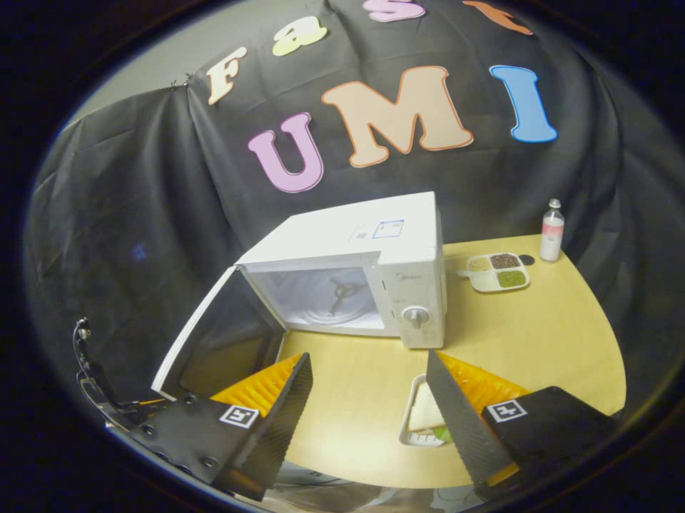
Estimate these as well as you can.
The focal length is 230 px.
Looking from the camera, how much further away is the point at column 314, row 356 than the point at column 394, row 375? Answer in metres. Just the number.

0.113

Looking from the camera, how much further away is the point at column 337, row 297 than the microwave at column 365, row 242? Answer in metres. Just the number.

0.235

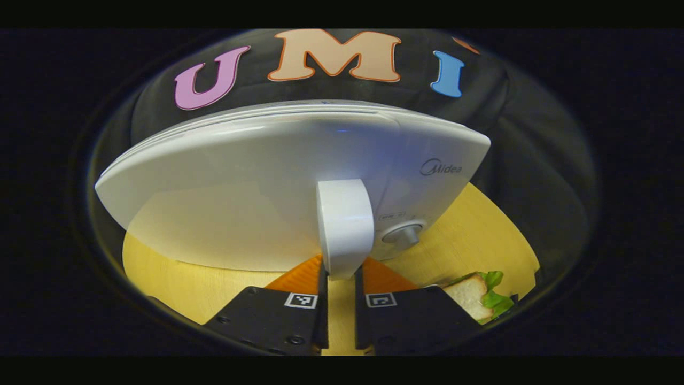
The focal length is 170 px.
Looking from the camera, how much further away is the point at column 274, row 239 than the microwave at column 256, row 187? Answer in metres. Just the number.

0.040

